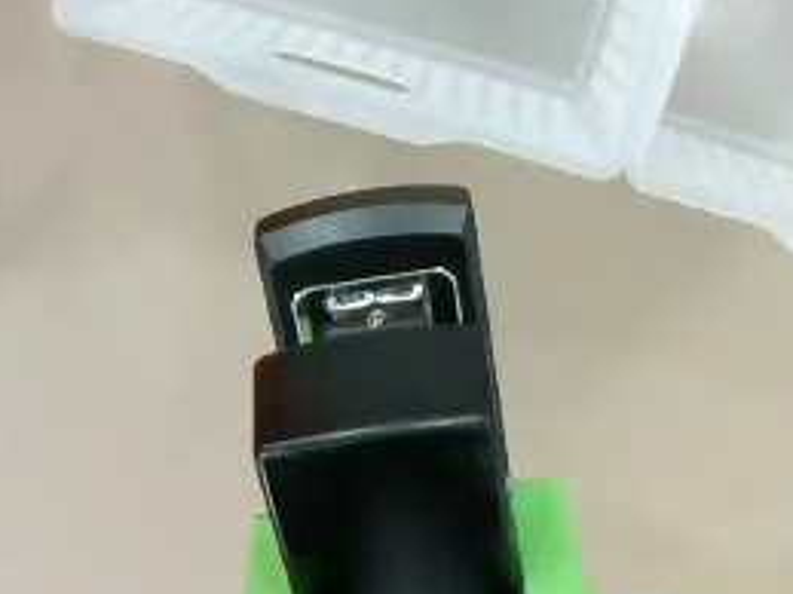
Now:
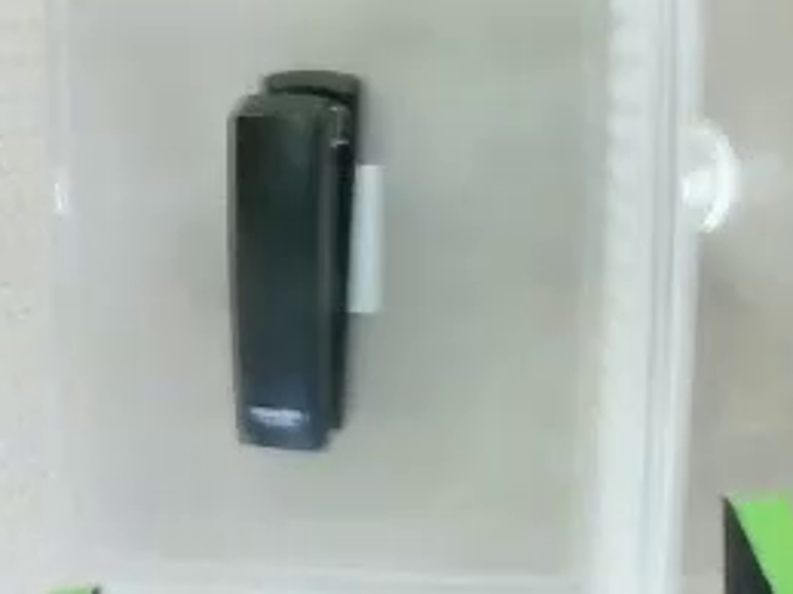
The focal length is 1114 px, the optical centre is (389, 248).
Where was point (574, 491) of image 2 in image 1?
[597, 8]
